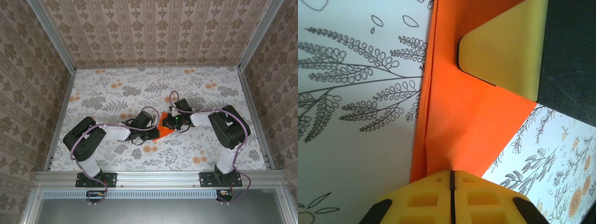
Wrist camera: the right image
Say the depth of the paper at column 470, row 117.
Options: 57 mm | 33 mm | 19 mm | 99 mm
99 mm
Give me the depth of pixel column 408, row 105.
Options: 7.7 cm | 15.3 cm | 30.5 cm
7.7 cm
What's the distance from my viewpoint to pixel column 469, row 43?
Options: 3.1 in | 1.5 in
3.1 in
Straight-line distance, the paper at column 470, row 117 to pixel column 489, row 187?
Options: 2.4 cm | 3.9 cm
3.9 cm
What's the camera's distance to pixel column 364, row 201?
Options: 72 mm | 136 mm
72 mm
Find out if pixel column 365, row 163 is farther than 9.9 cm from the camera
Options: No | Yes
No
